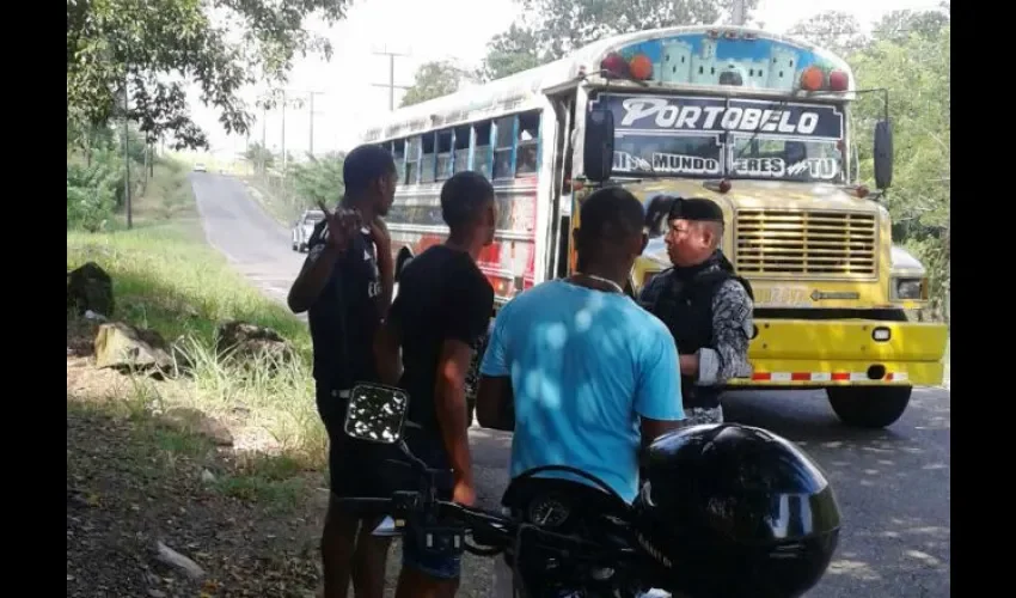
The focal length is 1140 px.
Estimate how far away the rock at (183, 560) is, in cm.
469.9
